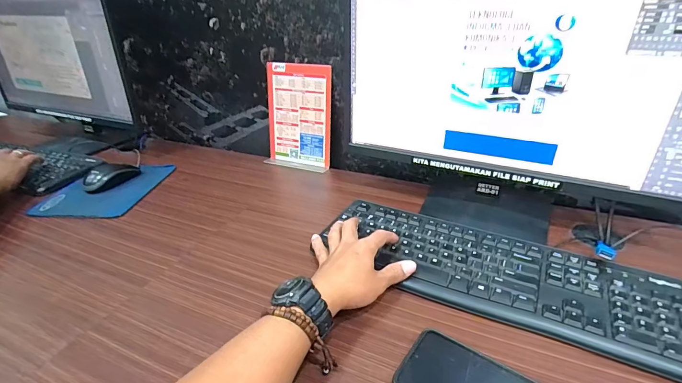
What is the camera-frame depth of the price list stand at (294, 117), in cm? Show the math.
Opposite edges: (299, 63), (297, 168)
Physical span parallel to the image plane ≈ 22.6 cm
Apparent span = √((299 − 297)² + (168 − 63)²) = 105 px
Focal length ≈ 360 px
Depth = focal length × physical span / apparent span = 360 × 22.6 / 105 = 77.5 cm
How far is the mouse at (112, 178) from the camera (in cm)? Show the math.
Opposite edges: (84, 190), (136, 166)
Physical span parallel to the image plane ≈ 11.4 cm
Apparent span = √((136 − 84)² + (190 − 166)²) = 57 px
Depth = focal length × physical span / apparent span = 360 × 11.4 / 57 = 72.0 cm
